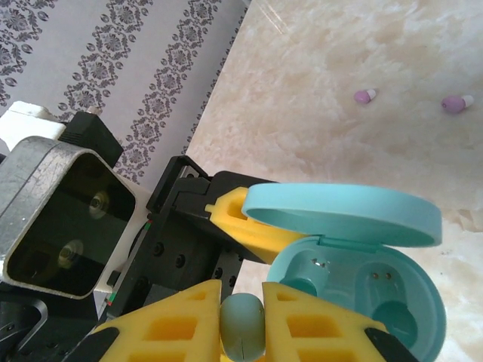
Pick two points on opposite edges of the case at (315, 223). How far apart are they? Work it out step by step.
Actual span ≈ 6.2 cm
Opposite edges: (249, 188), (435, 287)
Span in pixels = √((435 − 249)² + (287 − 188)²) = 211 px
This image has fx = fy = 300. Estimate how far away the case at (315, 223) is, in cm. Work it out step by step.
Distance = focal length × actual span ÷ span in pixels = 300 × 6.2 ÷ 211 = 8.8 cm
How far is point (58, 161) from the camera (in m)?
0.087
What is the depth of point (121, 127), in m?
0.607
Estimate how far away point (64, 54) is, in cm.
51.4
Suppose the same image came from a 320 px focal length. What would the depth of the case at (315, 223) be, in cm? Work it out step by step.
Distance = focal length × actual span ÷ span in pixels = 320 × 6.2 ÷ 211 = 9.4 cm
